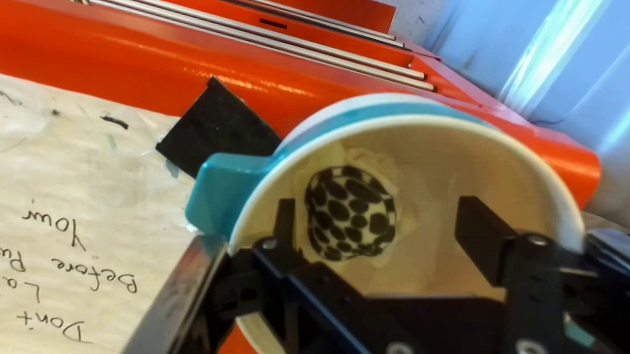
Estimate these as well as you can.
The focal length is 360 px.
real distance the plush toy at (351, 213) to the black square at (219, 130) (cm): 7.5
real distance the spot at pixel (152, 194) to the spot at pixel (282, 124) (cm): 8.1
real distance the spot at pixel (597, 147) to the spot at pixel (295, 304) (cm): 33.7
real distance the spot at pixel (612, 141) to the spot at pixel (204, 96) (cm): 33.1
